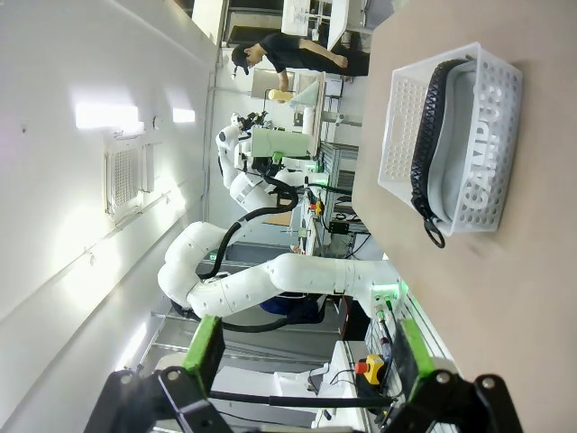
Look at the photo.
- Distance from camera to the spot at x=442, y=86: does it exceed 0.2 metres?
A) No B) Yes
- B
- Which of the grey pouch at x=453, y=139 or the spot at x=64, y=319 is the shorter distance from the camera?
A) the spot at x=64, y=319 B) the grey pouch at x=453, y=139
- B
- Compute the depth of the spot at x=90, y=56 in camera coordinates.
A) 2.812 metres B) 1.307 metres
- A
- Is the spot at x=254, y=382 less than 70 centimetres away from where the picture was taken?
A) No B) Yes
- A
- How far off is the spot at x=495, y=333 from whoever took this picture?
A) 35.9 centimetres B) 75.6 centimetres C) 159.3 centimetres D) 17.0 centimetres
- A
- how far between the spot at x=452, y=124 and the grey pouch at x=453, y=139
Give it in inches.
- 0.7 inches
